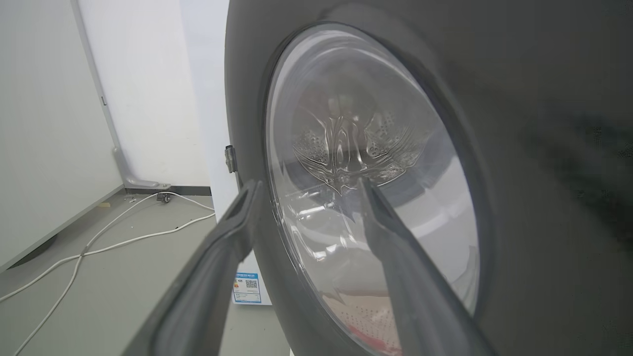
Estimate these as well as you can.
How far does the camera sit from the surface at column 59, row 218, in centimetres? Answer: 83.2
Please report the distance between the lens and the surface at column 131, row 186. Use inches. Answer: 45.4
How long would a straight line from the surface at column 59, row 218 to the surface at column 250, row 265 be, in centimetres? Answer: 81.1
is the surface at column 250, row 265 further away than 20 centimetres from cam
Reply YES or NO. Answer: YES
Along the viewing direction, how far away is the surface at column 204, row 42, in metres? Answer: 0.368
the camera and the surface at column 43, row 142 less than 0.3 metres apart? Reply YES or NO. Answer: NO
